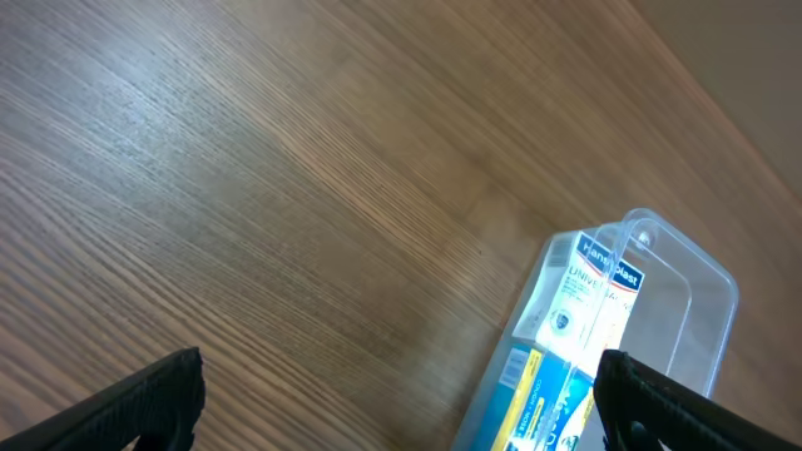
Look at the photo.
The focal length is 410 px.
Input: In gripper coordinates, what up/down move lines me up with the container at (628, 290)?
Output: down: 134 millimetres
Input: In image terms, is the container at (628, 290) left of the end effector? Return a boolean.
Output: false
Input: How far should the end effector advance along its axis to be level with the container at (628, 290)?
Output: 224 millimetres
